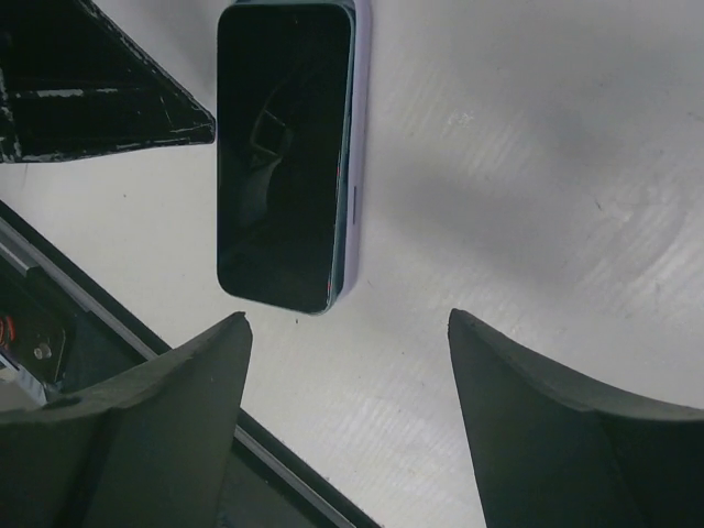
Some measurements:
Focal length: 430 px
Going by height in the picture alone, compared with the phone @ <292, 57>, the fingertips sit lower.
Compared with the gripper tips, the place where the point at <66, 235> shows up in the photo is higher.
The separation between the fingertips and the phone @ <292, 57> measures 5.1 inches.
